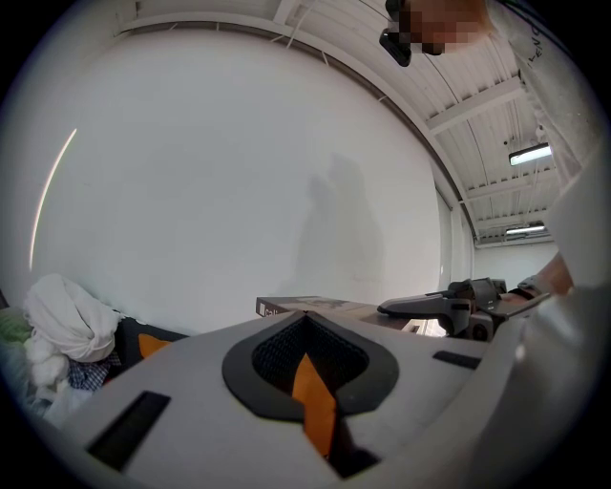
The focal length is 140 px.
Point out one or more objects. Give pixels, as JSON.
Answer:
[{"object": "book", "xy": [304, 307]}]

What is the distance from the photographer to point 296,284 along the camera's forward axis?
0.496 metres

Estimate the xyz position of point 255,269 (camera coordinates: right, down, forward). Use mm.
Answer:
(-160, 90, 445)

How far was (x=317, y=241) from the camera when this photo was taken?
55.1 cm

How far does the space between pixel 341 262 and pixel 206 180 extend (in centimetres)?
58.8

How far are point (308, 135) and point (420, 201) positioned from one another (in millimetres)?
1053

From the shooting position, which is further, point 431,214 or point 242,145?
point 431,214

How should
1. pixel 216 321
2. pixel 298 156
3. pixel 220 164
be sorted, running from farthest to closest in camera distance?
pixel 298 156
pixel 220 164
pixel 216 321

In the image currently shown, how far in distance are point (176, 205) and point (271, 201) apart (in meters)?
0.320

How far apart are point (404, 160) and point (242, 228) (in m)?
1.338

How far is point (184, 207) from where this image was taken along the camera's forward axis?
0.371 metres

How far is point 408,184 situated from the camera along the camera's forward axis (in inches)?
37.05

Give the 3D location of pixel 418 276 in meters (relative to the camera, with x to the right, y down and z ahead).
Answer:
(0.821, 0.251, 0.871)

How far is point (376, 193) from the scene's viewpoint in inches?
29.27

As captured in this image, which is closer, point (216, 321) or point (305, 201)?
point (216, 321)

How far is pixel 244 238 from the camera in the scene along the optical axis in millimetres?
443

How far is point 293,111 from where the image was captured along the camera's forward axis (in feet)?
1.901

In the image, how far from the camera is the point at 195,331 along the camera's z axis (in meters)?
0.337
